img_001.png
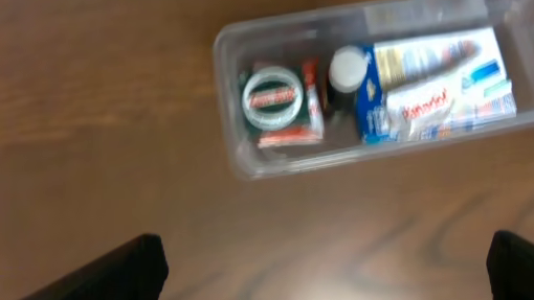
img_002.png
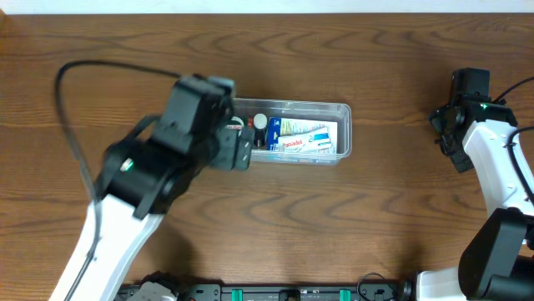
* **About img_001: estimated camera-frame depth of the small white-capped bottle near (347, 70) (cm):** 28.8
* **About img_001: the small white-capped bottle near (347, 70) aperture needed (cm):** 2.9
